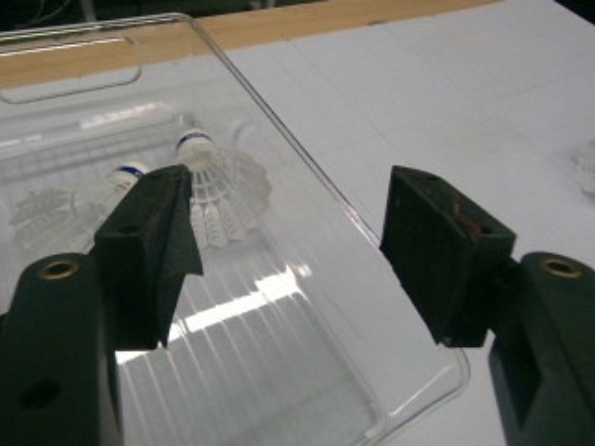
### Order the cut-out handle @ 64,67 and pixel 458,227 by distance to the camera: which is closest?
Pixel 458,227.

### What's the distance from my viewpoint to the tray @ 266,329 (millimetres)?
213 millimetres.

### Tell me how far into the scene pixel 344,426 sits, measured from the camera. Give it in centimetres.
19.1 centimetres.

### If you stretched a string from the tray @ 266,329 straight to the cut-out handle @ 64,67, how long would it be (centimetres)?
27.9 centimetres.

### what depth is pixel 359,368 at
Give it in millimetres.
210 millimetres.

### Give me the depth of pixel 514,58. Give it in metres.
0.453 metres.

